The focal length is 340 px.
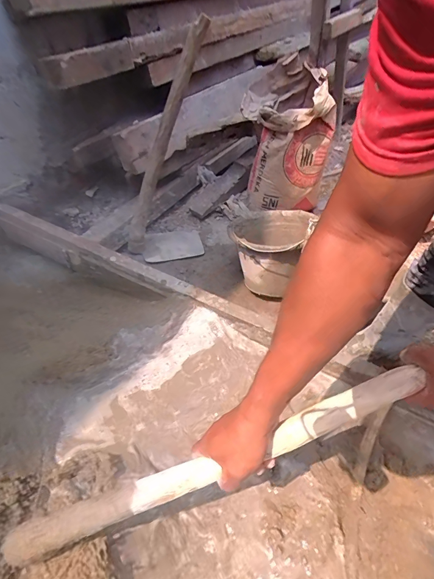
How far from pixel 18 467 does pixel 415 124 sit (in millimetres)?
792

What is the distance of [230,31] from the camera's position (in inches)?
66.61

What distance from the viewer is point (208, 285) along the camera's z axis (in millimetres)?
1156

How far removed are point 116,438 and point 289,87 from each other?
4.492ft

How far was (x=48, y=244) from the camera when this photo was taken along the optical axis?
45.51 inches

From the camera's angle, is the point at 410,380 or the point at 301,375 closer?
the point at 301,375

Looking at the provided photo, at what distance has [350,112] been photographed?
215.7cm

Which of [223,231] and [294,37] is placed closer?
[223,231]

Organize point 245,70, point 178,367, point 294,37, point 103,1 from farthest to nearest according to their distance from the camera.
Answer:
point 294,37 > point 245,70 > point 103,1 > point 178,367

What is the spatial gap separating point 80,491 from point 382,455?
1.878ft

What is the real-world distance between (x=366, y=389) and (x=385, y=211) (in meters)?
0.234

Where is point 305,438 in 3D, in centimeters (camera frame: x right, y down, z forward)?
(11.1, 18.8, 42.9)

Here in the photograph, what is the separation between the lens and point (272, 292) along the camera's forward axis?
1043 millimetres

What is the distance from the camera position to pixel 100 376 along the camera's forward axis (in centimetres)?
81.5

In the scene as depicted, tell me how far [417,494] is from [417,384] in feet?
1.253

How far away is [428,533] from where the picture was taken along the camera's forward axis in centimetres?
60.7

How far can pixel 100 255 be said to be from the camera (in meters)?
1.055

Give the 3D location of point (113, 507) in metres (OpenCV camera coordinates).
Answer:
(-0.137, 0.290, 0.452)

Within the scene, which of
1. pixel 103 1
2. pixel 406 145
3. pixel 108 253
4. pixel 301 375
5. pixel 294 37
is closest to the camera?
pixel 406 145

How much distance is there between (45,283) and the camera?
1.139m

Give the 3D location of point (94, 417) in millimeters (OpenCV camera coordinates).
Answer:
(-273, 287, 760)

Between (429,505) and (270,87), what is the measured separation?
4.552ft

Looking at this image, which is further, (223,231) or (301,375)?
(223,231)
